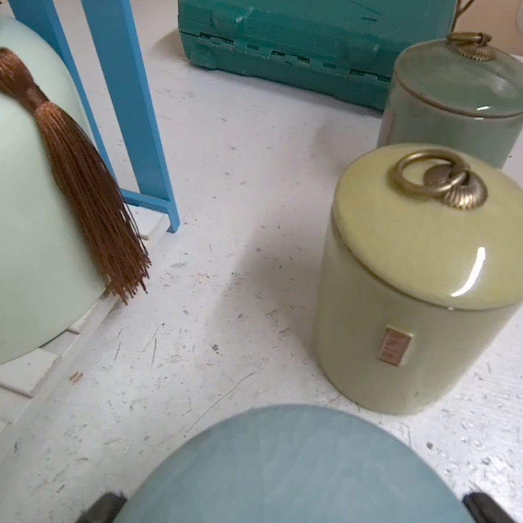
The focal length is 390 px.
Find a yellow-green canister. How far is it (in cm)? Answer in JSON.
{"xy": [440, 245], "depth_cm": 12.3}
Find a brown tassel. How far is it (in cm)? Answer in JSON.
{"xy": [84, 177], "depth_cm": 14.6}
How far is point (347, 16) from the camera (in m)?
0.337
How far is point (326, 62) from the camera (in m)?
0.338
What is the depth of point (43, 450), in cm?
16.4
